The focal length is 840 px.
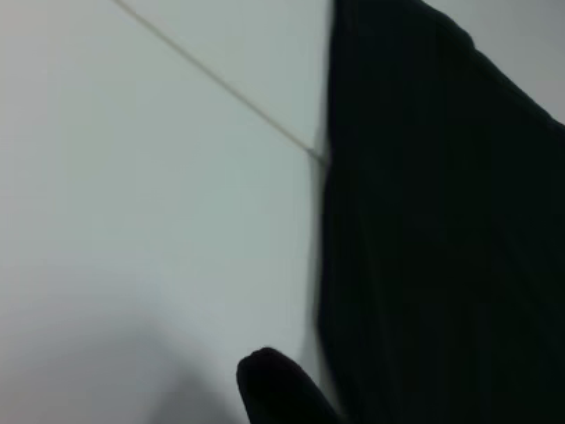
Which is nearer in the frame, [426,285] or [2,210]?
[2,210]

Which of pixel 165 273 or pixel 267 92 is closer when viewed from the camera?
pixel 165 273

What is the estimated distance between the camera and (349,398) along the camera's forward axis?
31.0 centimetres

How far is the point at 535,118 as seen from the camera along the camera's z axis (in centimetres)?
62.0

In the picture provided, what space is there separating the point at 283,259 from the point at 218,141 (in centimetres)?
5.6

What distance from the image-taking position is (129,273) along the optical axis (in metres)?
0.275

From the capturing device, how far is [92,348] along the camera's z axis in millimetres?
249

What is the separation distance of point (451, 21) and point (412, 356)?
31.5 centimetres

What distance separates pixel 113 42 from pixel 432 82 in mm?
256

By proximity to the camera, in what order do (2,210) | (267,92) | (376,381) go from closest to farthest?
1. (2,210)
2. (376,381)
3. (267,92)

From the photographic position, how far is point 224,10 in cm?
40.3

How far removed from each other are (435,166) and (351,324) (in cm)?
16.5

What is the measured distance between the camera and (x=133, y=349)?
0.854 ft

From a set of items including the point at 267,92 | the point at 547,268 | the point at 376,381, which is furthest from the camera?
the point at 547,268

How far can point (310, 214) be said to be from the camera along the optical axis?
0.367 metres

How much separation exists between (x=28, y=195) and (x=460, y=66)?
14.94 inches

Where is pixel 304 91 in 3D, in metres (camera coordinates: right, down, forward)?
(0.011, -0.060, 0.418)

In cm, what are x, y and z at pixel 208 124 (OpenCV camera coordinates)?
(-3.0, -3.6, 34.7)

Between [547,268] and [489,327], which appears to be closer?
[489,327]

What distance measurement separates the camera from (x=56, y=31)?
0.309 meters

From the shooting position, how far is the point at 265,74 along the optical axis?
400mm

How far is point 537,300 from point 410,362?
15.0 cm

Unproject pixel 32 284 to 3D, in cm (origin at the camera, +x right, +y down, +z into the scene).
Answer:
(-7.3, 2.1, 24.5)
